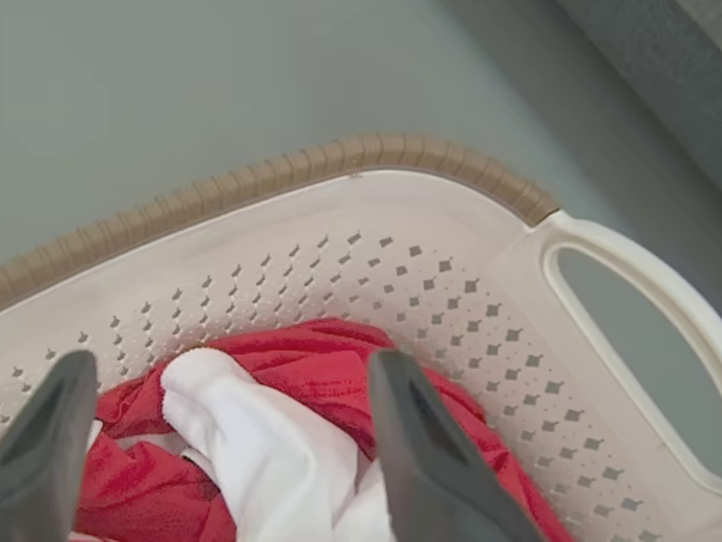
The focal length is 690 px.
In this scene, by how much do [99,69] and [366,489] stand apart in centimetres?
28.2

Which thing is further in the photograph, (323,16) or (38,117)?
(323,16)

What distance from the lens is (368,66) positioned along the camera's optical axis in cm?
44.3

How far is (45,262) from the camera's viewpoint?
186mm

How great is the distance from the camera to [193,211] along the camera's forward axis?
0.214 m

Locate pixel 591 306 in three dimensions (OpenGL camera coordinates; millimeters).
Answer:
(128, -21, -410)

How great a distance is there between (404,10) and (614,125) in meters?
0.152

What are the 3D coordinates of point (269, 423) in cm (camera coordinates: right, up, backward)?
(-3.3, -5.7, -25.1)

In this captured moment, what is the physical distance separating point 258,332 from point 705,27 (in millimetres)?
268

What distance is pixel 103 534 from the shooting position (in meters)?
0.241

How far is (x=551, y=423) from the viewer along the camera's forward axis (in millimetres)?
275

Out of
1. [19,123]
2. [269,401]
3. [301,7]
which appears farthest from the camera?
[301,7]

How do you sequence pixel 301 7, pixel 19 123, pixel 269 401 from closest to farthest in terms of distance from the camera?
pixel 269 401 < pixel 19 123 < pixel 301 7

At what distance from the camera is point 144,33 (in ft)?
1.325

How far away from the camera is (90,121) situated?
0.368 meters

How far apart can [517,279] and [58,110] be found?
262 millimetres

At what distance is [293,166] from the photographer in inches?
9.01

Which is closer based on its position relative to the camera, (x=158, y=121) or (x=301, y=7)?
(x=158, y=121)

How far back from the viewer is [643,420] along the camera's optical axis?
246 millimetres

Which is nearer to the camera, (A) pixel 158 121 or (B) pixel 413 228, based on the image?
(B) pixel 413 228

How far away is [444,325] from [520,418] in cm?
4.8

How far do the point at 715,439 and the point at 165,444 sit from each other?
1.002 ft

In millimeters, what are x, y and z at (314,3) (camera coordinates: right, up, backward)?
(-30, 169, -453)
